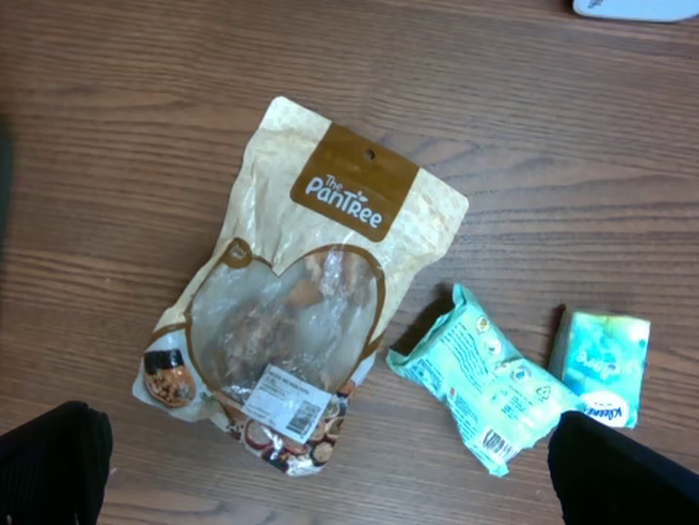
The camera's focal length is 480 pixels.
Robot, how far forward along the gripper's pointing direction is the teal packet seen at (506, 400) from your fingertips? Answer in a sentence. Along the gripper's pointing direction, the teal packet seen at (506, 400) lies ahead of the fingertips by 16.9 cm.
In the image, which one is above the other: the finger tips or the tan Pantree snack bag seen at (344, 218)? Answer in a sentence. In the image, the tan Pantree snack bag seen at (344, 218) is above the finger tips.
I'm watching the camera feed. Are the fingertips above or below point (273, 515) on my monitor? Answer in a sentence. The fingertips appear above point (273, 515) in the frame.
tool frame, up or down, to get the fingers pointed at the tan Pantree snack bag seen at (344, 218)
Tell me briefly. Move the gripper down.
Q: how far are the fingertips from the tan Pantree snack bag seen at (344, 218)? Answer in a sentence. Distance from the claw tips to the tan Pantree snack bag is estimated at 22.0 cm.
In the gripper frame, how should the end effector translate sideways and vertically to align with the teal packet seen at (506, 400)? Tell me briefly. The gripper should go 12.0 cm right and 14.5 cm down.
